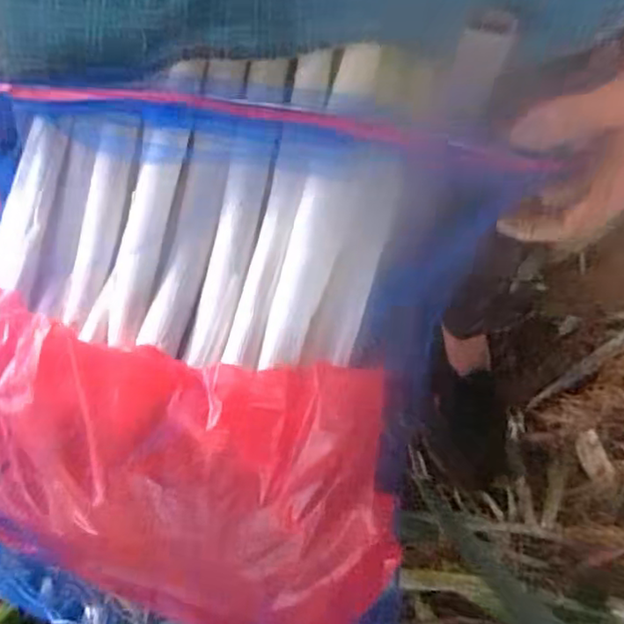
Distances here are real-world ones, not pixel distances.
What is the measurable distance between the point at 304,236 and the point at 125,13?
0.177m

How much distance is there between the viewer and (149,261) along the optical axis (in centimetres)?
34.9

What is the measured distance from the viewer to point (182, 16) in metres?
0.396

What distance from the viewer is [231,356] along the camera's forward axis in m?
0.329

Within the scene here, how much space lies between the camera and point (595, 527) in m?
0.608

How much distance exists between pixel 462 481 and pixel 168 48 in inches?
20.03

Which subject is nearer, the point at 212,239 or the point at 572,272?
the point at 212,239

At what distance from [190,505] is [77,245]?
175 mm

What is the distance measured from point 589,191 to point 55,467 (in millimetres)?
331

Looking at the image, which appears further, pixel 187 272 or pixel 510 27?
pixel 510 27

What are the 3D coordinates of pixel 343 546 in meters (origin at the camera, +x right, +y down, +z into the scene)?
(0.015, 0.126, 0.328)

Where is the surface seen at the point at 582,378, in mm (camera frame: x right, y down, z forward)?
(312, 87, 815)

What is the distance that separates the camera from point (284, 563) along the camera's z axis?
0.304 meters

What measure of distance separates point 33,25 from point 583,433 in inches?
24.54

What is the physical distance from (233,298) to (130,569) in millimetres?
159

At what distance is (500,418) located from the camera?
75.2 cm

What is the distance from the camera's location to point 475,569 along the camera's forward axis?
51.5 centimetres

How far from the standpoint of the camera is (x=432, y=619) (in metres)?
0.492

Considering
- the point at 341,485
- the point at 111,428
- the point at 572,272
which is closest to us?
the point at 111,428

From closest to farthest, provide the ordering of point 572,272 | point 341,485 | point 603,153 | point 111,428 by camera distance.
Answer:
point 111,428
point 341,485
point 603,153
point 572,272

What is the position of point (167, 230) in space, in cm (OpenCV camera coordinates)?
(-8.5, -4.6, 35.8)

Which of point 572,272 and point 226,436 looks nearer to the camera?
point 226,436

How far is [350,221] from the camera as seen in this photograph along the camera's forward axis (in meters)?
0.381
